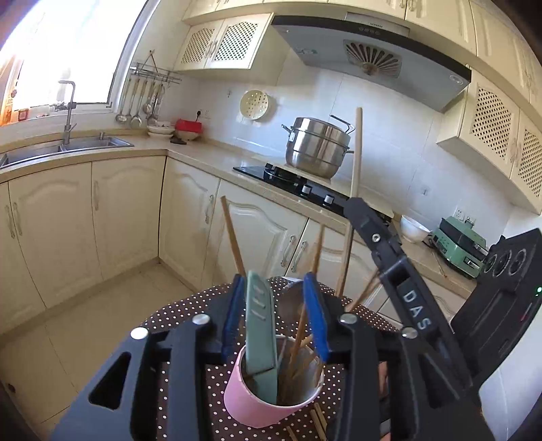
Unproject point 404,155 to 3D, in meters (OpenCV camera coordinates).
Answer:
(0.758, -0.409, 0.974)

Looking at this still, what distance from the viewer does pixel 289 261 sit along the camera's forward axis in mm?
808

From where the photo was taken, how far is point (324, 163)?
885mm

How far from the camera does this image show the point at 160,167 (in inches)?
38.24

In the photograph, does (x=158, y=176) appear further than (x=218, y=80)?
No

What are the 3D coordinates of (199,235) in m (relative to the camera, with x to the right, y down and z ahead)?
(-0.369, 0.043, 1.005)

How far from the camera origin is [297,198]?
767mm

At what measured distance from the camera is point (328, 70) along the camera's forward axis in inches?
39.75

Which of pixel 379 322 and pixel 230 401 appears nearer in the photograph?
pixel 230 401

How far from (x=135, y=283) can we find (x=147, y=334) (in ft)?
4.180

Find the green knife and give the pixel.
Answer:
[261, 326]

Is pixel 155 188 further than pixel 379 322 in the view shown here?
Yes

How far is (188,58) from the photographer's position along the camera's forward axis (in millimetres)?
1053

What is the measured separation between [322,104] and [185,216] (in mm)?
1032

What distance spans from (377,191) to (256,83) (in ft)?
3.560

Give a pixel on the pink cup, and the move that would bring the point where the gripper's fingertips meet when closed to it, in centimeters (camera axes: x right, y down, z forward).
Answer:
(251, 400), offset (-1.7, 10.6, -0.5)

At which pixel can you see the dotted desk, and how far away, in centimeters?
(180,312), 28.6 centimeters

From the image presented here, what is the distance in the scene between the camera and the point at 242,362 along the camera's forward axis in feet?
0.492

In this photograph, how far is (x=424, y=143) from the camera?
0.894 metres

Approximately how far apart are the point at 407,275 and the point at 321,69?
55.89 inches
